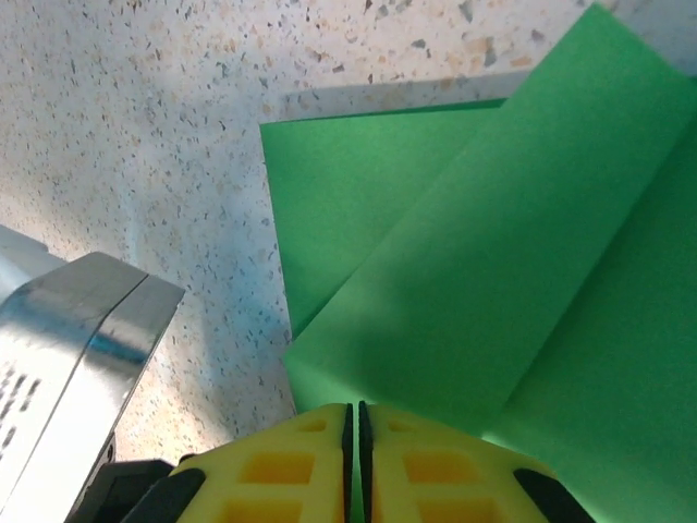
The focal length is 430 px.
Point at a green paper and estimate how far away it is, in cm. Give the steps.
Pixel: (439, 324)
Edges: (375, 400), (664, 64)
Apparent size = sqrt((664 - 375)**2 + (400 - 64)**2) = 443 px
Actual size ~ 6.9 cm
Depth = focal length * actual size / apparent size = 430 * 6.9 / 443 = 6.7 cm
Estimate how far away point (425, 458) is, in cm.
6.9
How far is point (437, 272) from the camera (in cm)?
6.8
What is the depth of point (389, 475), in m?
0.061
